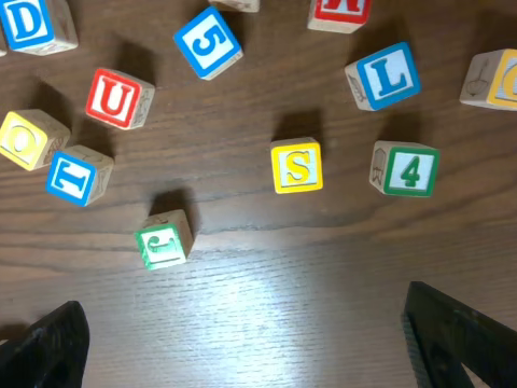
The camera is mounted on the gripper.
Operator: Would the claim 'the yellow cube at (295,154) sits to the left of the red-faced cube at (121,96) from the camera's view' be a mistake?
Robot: yes
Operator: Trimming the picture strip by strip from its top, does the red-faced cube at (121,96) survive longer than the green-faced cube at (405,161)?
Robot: no
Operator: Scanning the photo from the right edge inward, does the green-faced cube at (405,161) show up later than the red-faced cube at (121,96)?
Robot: no
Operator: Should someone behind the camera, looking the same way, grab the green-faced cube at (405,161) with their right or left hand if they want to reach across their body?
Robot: left
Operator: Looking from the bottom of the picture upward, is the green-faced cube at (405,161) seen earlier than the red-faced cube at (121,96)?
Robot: yes
